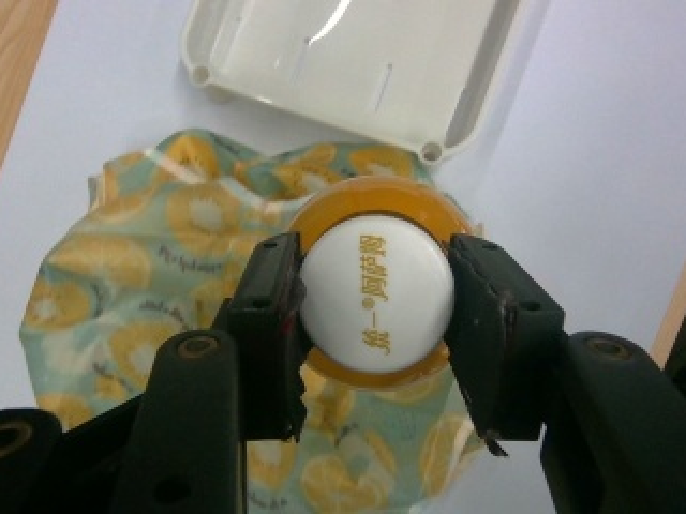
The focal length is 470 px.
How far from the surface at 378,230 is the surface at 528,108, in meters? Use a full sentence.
From the surface at 528,108 to the surface at 378,230 it is 0.277 metres.
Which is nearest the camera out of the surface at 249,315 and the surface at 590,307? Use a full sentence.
Comparing the surface at 249,315 with the surface at 590,307, the nearer to the camera is the surface at 249,315.
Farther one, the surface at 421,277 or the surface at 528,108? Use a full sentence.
Comparing the surface at 421,277 with the surface at 528,108, the object at greater depth is the surface at 528,108.
